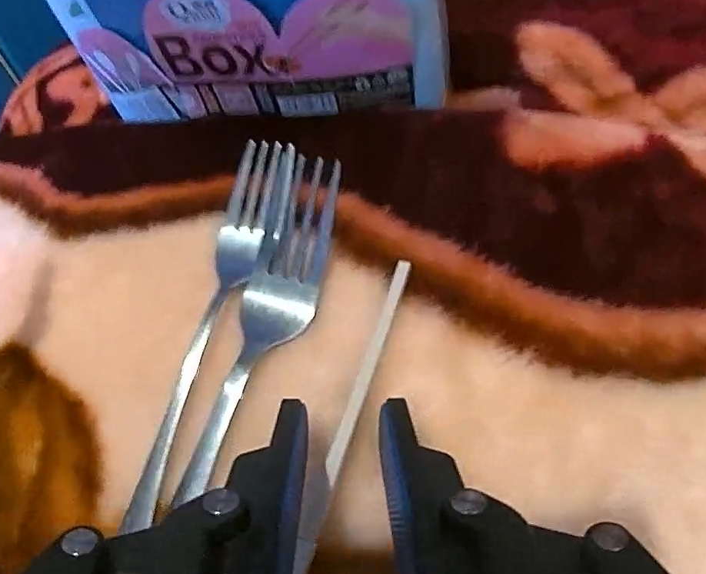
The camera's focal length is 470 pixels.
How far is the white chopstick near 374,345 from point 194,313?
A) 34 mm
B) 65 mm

B

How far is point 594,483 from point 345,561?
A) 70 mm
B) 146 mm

A

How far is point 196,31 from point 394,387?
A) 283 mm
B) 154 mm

B

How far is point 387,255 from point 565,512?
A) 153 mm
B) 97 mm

B

